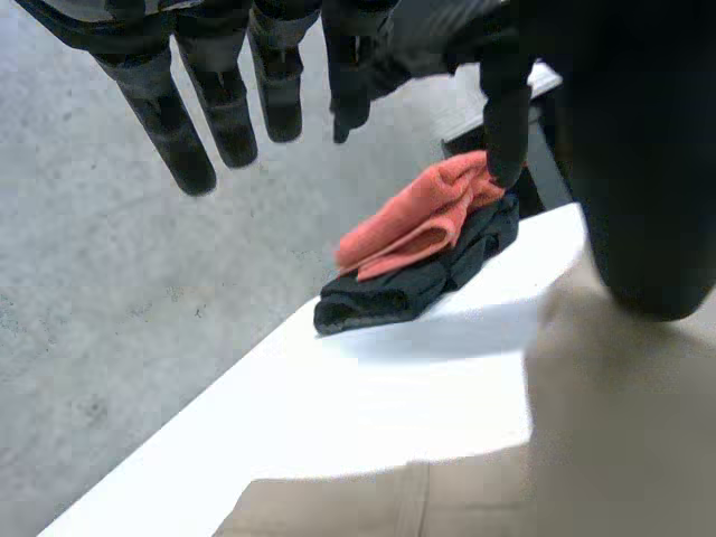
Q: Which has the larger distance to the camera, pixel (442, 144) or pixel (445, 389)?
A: pixel (442, 144)
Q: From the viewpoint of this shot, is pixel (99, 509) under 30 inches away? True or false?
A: true
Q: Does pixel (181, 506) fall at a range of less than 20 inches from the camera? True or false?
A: true
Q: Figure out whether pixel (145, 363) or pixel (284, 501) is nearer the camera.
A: pixel (284, 501)
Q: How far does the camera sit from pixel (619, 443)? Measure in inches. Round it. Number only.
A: 8
